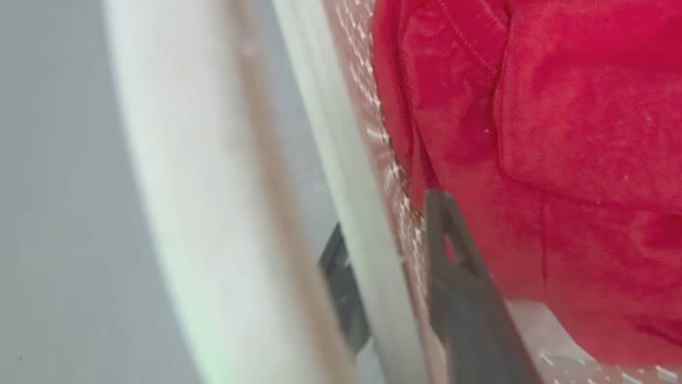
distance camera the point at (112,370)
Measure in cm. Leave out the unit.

24.9

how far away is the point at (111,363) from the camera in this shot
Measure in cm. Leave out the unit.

24.9

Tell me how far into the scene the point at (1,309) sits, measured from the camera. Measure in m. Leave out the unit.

0.258

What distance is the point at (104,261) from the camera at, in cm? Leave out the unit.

24.7

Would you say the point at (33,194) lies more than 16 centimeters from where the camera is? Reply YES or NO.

YES

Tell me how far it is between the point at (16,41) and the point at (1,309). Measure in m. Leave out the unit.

0.132

